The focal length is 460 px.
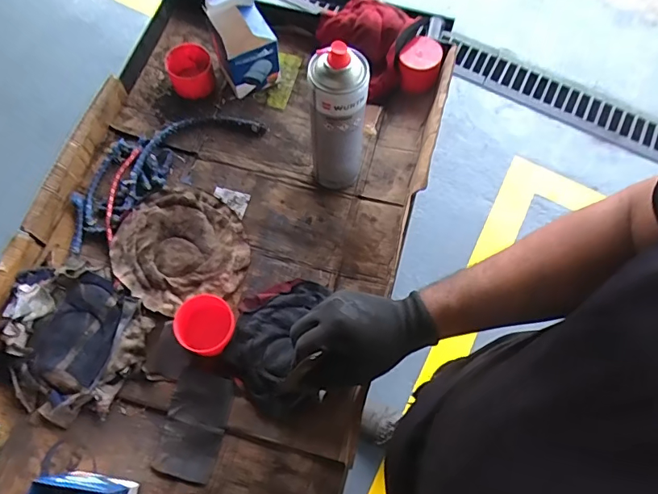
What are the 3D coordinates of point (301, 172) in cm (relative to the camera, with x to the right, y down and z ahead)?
(-3.9, -10.8, 67.1)

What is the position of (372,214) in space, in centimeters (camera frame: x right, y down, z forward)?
(6.1, -4.5, 63.9)

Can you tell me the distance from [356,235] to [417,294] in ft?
0.545

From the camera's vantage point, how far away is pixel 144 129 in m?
0.697

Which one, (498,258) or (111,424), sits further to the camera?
(111,424)

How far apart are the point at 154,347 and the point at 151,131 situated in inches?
12.90

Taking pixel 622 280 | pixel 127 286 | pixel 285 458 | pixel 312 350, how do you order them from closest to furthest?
pixel 622 280 < pixel 312 350 < pixel 285 458 < pixel 127 286

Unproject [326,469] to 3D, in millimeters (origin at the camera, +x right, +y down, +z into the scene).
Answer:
(-2, 251, 523)

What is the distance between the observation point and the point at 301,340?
0.451 m

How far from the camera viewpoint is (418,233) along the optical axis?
5.068 feet

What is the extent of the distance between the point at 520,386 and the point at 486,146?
4.880ft

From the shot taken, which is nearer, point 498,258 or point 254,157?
point 498,258

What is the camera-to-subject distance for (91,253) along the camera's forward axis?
62.0 centimetres

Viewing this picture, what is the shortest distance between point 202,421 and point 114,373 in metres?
0.124

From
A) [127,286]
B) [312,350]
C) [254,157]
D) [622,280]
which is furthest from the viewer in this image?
[254,157]

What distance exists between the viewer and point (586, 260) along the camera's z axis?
16.05 inches

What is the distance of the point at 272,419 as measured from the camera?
21.25 inches

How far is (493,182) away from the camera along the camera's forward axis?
5.342 ft

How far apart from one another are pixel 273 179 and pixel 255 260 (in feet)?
0.412

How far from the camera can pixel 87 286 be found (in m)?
0.591

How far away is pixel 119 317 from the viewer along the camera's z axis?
57.7cm

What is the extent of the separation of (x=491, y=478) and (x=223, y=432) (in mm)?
329
